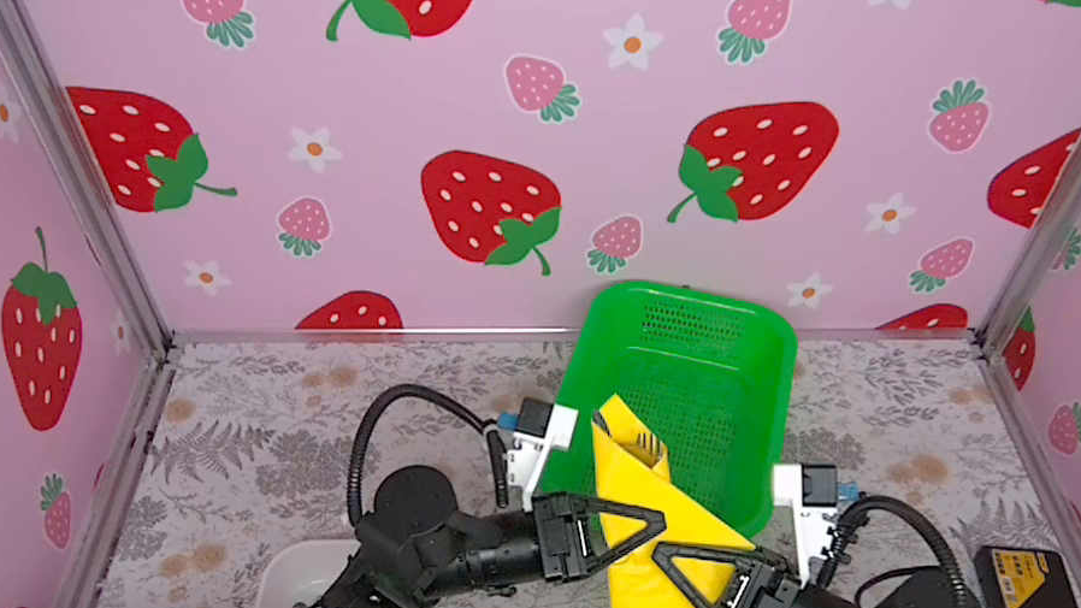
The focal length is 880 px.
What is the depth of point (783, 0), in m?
0.930
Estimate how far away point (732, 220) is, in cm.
114.0
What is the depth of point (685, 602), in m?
0.665
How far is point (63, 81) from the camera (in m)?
0.986
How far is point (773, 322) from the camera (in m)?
1.146
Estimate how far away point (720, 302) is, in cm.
116.4
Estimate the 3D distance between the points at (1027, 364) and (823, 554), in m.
0.753
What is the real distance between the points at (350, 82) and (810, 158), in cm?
55.2
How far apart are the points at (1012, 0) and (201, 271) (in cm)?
102.1
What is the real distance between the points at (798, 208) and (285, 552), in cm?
75.6
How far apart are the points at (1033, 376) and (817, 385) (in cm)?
30.9
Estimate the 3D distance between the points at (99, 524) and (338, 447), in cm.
31.2
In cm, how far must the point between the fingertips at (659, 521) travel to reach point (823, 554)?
12.6
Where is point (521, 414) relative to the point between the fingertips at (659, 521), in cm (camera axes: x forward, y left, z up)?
0.6, 10.9, 8.5
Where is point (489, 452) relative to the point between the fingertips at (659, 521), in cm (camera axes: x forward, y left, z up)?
-1.2, 13.4, 5.6
